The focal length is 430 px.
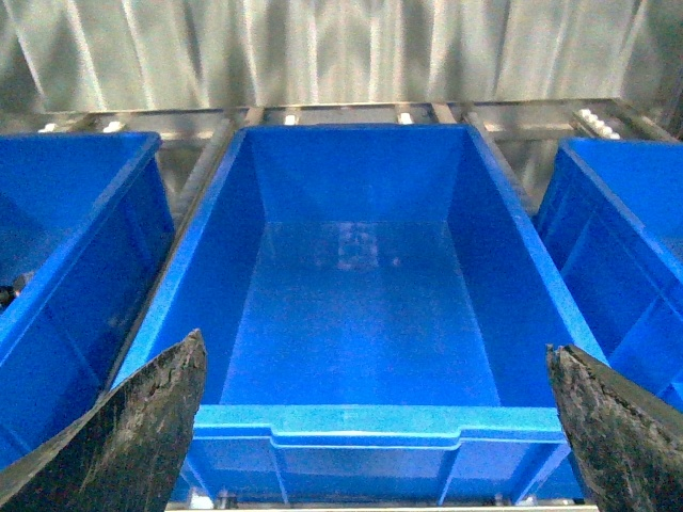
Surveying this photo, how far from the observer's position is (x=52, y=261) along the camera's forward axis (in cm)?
40.6

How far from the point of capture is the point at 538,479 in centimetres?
34.3

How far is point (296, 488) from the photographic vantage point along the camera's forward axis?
0.37 meters

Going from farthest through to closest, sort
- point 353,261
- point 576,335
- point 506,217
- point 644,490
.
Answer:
point 353,261, point 506,217, point 576,335, point 644,490

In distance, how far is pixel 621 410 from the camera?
7.6 cm

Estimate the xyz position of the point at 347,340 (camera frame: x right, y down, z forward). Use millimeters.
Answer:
(7, 105, 559)

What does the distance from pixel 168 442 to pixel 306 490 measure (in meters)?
0.33

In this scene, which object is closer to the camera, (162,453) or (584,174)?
(162,453)

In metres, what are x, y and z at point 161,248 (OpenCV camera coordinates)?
(-0.272, -0.019, 0.639)

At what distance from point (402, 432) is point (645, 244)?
322mm

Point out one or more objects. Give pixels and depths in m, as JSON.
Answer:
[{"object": "box", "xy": [363, 422], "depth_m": 0.278}]

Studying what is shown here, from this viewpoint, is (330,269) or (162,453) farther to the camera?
(330,269)

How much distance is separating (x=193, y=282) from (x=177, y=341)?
0.222 ft

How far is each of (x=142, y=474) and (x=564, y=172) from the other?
631 mm

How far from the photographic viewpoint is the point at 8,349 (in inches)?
13.47

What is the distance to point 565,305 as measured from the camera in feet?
1.19

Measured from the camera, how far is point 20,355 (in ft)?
1.17

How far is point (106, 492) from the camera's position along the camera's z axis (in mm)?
68
